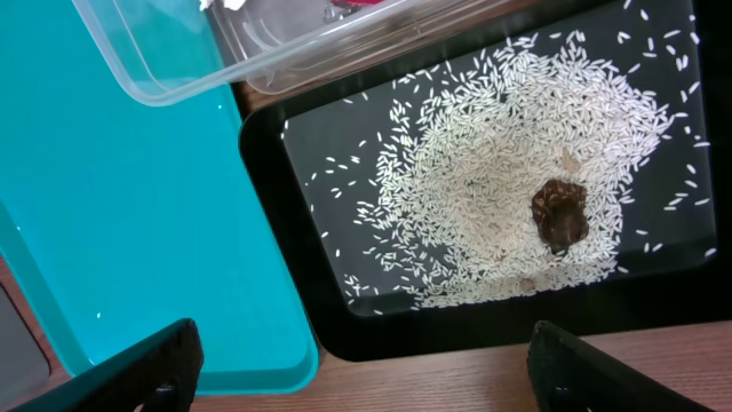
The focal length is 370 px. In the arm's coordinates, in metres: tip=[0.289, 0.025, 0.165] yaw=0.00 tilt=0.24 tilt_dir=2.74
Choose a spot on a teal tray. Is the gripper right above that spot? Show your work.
Teal tray: at (138, 245)
Where the gripper would land: (418, 176)
Offset right in the image ≈ -0.246 m
Offset up in the image ≈ -0.083 m
Image right, in the arm's axes = (cos(yaw), sin(yaw)) = (cos(0.00), sin(0.00)) = (1.000, 0.000)
Image up, in the arm's axes = (-sin(yaw), cos(yaw)) = (0.000, 1.000)
Move = offset right × image right + offset up × image up = -0.246 × (1.000, 0.000) + (-0.083) × (0.000, 1.000) = (-0.246, -0.083) m
Target = tip + move = (0.289, 0.025) + (-0.246, -0.083) = (0.043, -0.058) m
Distance to move = √((-0.246)² + (-0.083)²) = 0.260 m
Lined up (within 0.02 m)? 0.260 ≥ 0.02, so no
